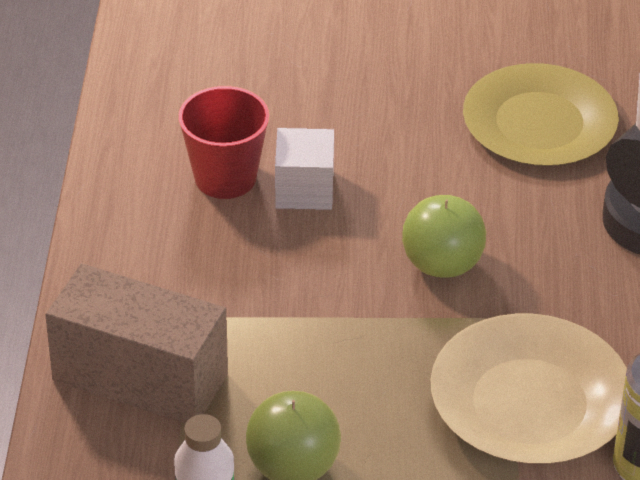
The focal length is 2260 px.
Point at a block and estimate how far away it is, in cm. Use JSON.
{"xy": [304, 168], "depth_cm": 221.1}
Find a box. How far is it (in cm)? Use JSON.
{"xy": [137, 343], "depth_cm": 199.2}
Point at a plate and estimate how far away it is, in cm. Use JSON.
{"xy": [529, 388], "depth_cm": 207.2}
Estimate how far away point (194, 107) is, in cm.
224.8
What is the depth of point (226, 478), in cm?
188.4
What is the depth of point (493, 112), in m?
2.348
